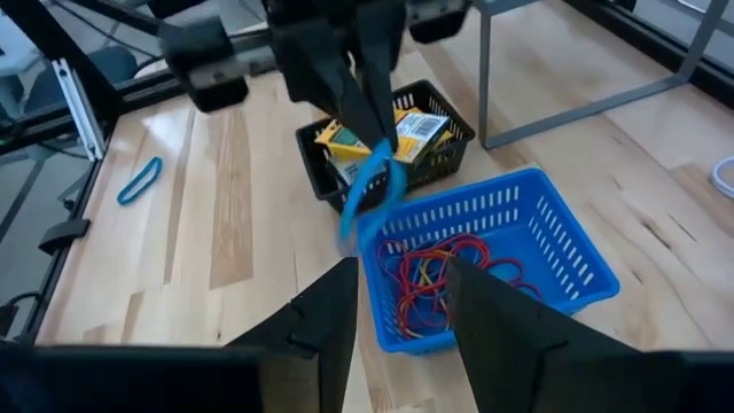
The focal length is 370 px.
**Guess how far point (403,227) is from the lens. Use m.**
I'd say 0.314 meters.

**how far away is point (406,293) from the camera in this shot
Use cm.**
I'd estimate 28.9 centimeters.

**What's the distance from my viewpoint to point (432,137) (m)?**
Estimated at 0.333 meters.

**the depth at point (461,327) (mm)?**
92 millimeters.

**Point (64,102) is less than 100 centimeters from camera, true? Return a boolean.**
True

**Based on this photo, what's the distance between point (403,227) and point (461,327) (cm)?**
Around 22.3 centimeters, point to point.

